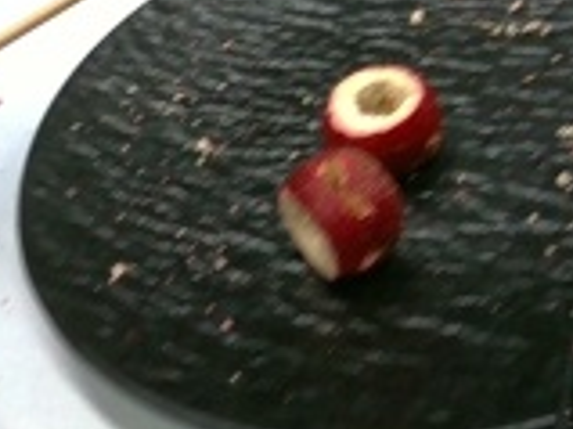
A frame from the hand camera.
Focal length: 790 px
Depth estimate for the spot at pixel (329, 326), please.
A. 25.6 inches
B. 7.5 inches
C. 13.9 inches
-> B
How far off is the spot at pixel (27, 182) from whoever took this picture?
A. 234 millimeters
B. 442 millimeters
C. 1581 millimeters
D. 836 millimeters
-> A
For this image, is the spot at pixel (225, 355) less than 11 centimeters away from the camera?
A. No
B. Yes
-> A
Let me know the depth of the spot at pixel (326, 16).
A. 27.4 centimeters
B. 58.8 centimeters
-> A
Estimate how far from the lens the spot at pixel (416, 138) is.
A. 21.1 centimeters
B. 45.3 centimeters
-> A
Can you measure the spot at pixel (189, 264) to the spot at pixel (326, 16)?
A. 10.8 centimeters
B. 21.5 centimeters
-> A
